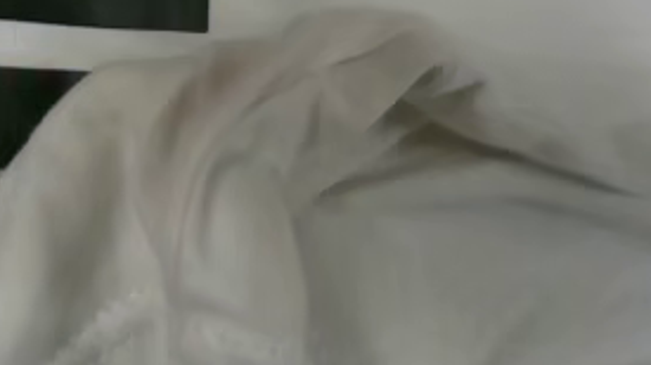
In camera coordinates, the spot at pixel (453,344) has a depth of 142 millimetres.
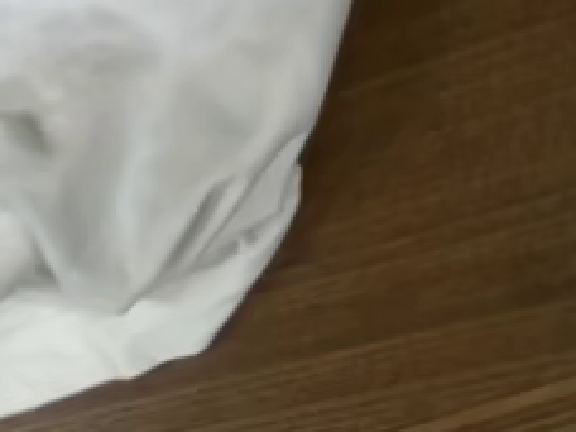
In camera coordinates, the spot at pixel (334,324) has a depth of 226 millimetres.
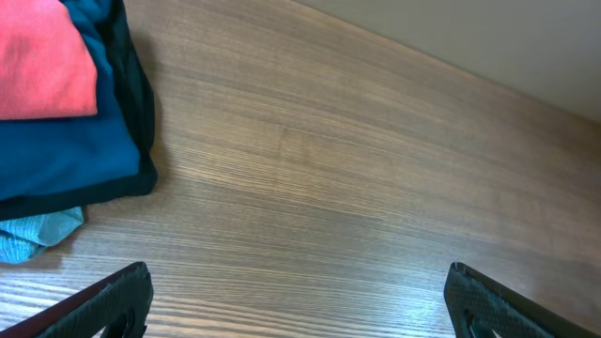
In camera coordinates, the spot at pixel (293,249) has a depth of 334 millimetres.
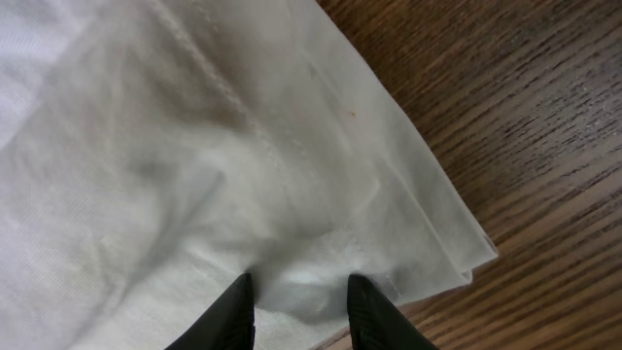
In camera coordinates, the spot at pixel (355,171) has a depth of 85 millimetres.
